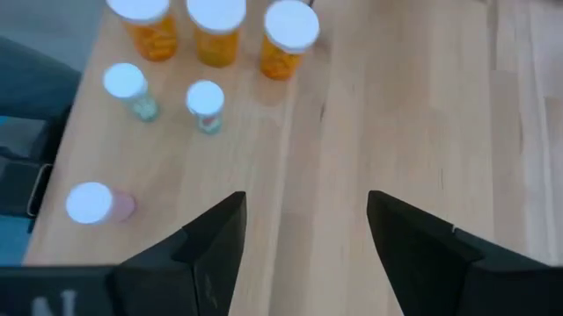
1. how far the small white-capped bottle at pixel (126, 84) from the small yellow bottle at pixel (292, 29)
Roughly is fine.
about 13 cm
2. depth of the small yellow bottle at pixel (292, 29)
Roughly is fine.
about 23 cm
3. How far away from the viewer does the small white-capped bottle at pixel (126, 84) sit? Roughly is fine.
about 20 cm
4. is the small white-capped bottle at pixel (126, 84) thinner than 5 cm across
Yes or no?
yes
